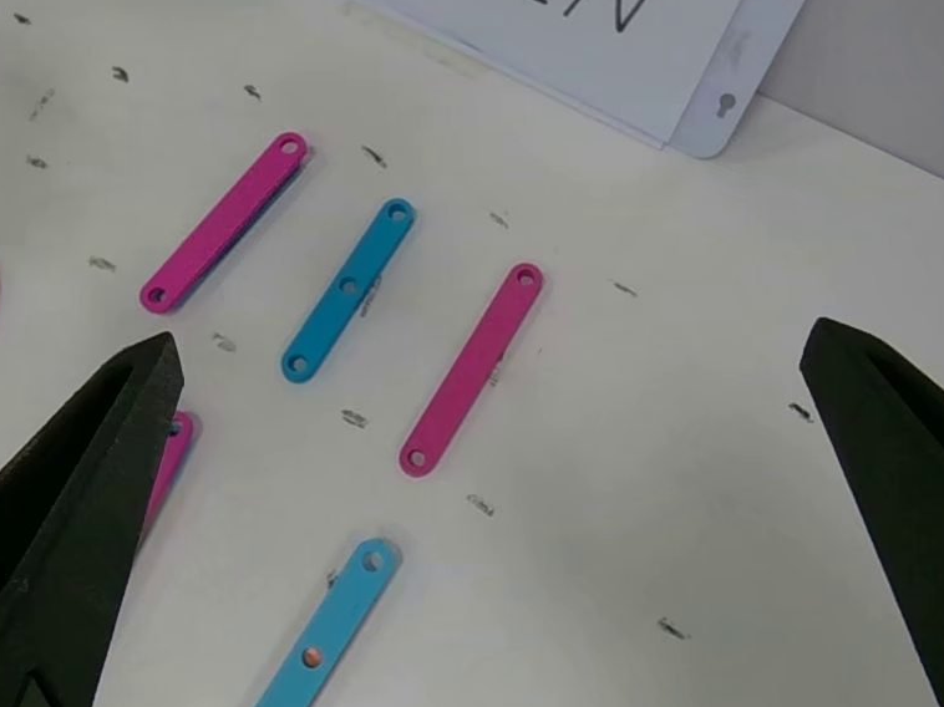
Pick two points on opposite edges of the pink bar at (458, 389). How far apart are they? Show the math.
Physical span ≈ 12.9 cm
Edges: (408, 473), (534, 266)
Span in pixels = √((534 - 408)² + (473 - 266)²) = 242 px
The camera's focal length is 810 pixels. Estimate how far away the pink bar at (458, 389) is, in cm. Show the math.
Distance from the camera = focal length × physical span / span in pixels = 810 × 12.9 / 242 = 43.2 cm
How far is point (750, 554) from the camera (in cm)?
38.0
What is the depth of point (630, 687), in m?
0.363
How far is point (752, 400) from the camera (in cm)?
40.6
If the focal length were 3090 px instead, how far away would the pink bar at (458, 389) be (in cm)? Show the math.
Distance from the camera = focal length × physical span / span in pixels = 3090 × 12.9 / 242 = 164.7 cm
